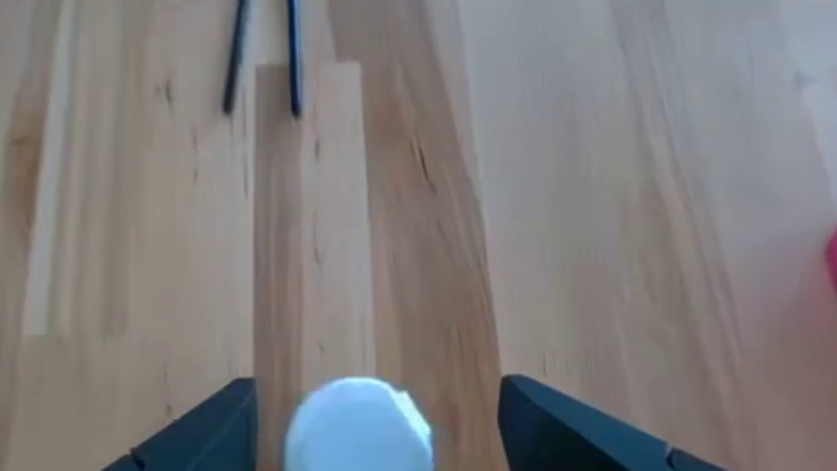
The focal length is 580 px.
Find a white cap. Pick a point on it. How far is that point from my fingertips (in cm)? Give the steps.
Where the fingertips would meet: at (390, 395), depth ~ 10.9 cm
White cap: at (356, 441), depth ~ 10.4 cm
Ahead = object depth - fingertip depth = 10.4 - 10.9 = -0.5 cm
Right of the fingertips ~ -0.7 cm
Down from the fingertips ~ 0.8 cm
Distance = sqrt(ahead**2 + right**2 + down**2) = sqrt((-0.5)**2 + (-0.7)**2 + 0.8**2) = 1.2 cm
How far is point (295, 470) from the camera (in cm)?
10.3
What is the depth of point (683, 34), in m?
0.240
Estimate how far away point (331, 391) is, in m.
0.108
